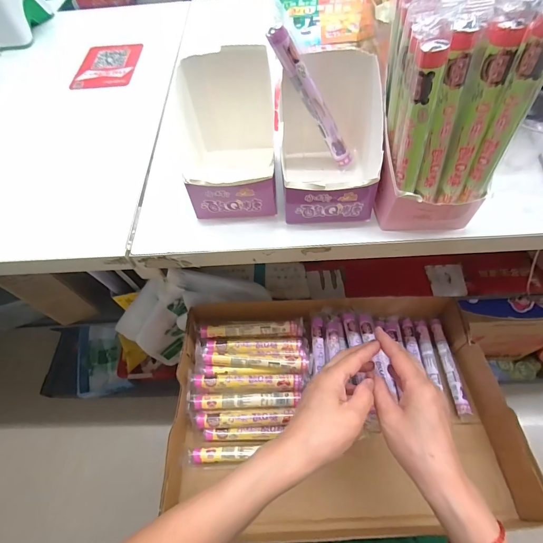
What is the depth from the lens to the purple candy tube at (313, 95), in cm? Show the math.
Edges: (272, 26), (344, 166)
Real size parallel to the image plane: about 14.4 cm
Size in the image = sqrt((344 - 272)^2 + (166 - 26)^2) = 157 px
Focal length: about 320 px
Distance from the camera = focal length * real size / size in the image = 320 * 14.4 / 157 = 29.4 cm
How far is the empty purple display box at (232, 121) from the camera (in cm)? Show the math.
Edges: (224, 46), (230, 218)
Real size parallel to the image plane: about 16.6 cm
Size in the image = sqrt((230 - 224)^2 + (218 - 46)^2) = 172 px
Distance from the camera = focal length * real size / size in the image = 320 * 16.6 / 172 = 30.9 cm
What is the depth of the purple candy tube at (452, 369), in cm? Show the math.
Edges: (431, 319), (466, 416)
Real size parallel to the image plane: about 15.3 cm
Size in the image = sqrt((466 - 431)^2 + (416 - 319)^2) = 103 px
Distance from the camera = focal length * real size / size in the image = 320 * 15.3 / 103 = 47.5 cm
